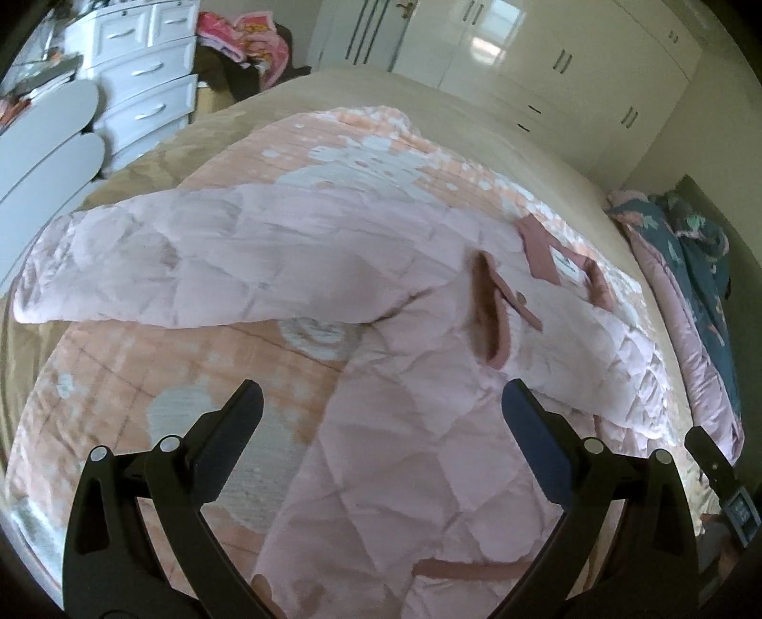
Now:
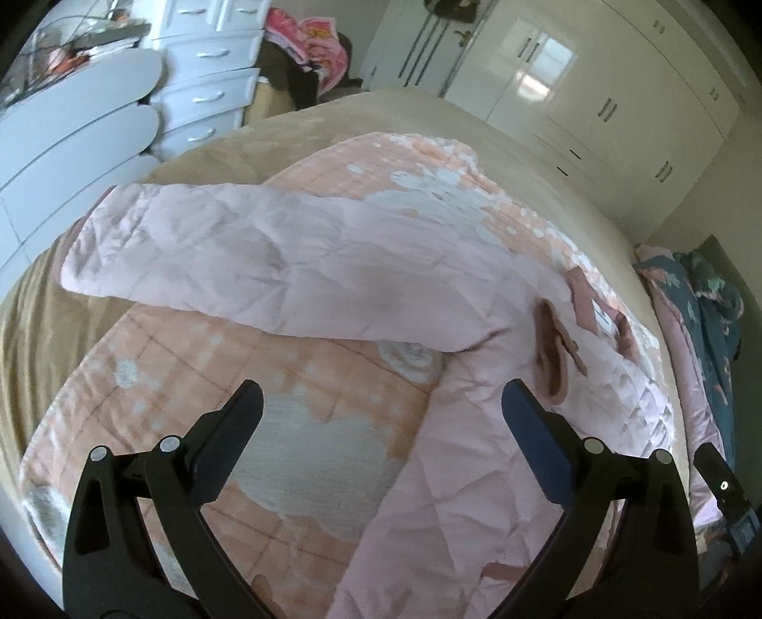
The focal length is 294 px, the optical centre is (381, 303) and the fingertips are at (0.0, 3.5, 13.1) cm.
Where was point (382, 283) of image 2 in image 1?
[272, 260]
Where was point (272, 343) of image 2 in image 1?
[175, 337]
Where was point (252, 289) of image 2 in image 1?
[148, 289]
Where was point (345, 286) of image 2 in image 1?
[234, 270]
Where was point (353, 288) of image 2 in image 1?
[241, 271]
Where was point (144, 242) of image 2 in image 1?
[69, 267]
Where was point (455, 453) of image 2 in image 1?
[360, 434]
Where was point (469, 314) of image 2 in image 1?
[373, 278]
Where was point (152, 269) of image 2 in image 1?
[73, 289]
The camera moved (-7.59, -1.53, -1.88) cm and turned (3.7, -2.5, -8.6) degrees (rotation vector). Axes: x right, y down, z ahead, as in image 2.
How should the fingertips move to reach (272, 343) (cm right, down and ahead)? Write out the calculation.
Same point in image 1: (175, 337)
Lens distortion: too large to triangulate
Estimated depth: about 22.1 cm
Right of the camera: about -8.7 cm
Down from the camera: about 3.2 cm
Offset = (right, down, depth) - fingertips = (-8.7, 3.2, 22.1) - (0.0, 3.5, 13.1) = (-8.7, -0.3, 9.0) cm
Between the fingers? no
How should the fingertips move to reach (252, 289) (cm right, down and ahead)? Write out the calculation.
Same point in image 1: (148, 289)
Lens distortion: too large to triangulate
Estimated depth: about 20.8 cm
Right of the camera: about -9.8 cm
Down from the camera: about -1.1 cm
Offset = (right, down, depth) - fingertips = (-9.8, -1.1, 20.8) - (0.0, 3.5, 13.1) = (-9.8, -4.6, 7.7) cm
Between the fingers? no
